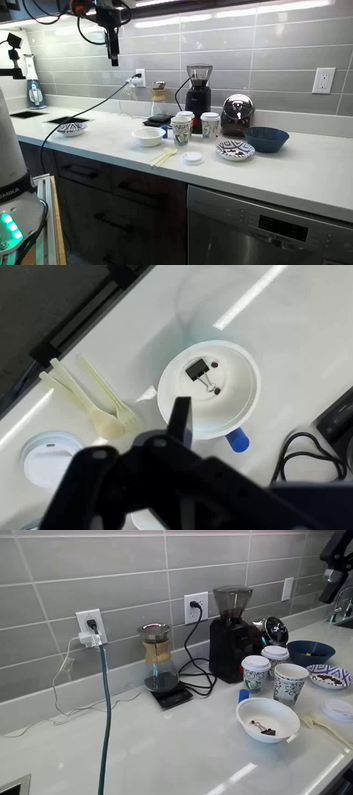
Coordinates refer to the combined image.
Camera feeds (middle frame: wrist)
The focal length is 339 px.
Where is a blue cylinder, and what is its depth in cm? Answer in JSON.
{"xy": [237, 440], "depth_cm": 52.2}
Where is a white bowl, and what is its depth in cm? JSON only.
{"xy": [237, 401], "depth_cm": 53.7}
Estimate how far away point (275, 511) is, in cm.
7.7
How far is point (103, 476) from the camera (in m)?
0.099
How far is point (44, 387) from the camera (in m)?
0.471
